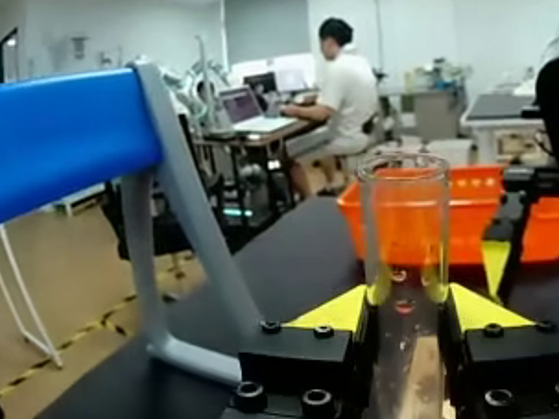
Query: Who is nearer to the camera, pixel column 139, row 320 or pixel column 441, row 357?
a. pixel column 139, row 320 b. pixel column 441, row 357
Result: b. pixel column 441, row 357
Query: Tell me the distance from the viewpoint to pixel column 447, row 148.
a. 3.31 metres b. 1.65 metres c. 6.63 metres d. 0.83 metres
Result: a. 3.31 metres
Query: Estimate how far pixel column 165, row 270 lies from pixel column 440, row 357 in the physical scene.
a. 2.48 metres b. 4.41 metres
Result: a. 2.48 metres
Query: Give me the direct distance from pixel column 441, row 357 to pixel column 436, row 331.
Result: 0.01 metres
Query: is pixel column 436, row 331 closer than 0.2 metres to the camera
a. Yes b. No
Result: a. Yes
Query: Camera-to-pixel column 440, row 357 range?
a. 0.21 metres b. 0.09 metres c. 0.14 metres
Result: b. 0.09 metres
